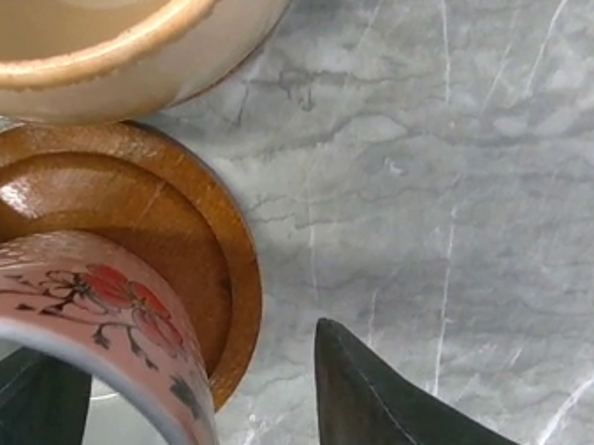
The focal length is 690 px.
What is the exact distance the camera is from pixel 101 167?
192 mm

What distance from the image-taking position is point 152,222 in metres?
0.198

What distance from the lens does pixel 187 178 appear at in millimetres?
194

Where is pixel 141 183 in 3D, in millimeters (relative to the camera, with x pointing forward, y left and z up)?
(195, 45, 11)

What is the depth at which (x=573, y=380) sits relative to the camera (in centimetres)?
23.6

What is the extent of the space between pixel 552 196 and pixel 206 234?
0.106 meters

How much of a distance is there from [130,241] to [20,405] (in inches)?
4.14

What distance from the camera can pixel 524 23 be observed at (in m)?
0.206

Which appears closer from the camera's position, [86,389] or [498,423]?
[86,389]

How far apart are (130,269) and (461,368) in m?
0.119

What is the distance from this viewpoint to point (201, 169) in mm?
194

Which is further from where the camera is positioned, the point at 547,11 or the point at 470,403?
the point at 470,403

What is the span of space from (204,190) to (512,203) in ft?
0.309

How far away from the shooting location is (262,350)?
0.221 m

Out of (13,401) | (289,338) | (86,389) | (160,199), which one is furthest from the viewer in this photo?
(289,338)

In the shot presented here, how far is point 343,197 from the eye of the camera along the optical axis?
21.2 centimetres

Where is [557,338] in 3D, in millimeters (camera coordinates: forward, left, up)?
(231, -84, -38)

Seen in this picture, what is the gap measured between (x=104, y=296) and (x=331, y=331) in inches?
1.75

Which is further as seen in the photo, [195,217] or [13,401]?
[195,217]

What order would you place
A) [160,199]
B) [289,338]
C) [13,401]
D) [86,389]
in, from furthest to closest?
[289,338], [160,199], [86,389], [13,401]

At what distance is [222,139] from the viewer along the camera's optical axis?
20.4 cm

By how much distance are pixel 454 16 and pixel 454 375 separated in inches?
4.41

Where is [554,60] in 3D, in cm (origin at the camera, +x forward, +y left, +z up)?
(20.9, -7.4, 4.6)
